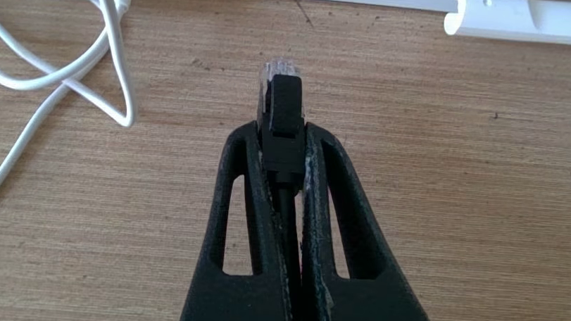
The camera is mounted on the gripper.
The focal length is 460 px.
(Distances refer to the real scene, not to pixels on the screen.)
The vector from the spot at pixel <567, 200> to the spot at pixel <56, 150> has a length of 179 mm.
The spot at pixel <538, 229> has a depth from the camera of 164 mm.
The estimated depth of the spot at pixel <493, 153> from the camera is 172 mm.
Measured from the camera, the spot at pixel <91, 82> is 163 mm away.
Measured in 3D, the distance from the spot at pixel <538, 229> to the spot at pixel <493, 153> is 30 mm.
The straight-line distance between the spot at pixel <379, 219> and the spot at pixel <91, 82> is 114 mm.
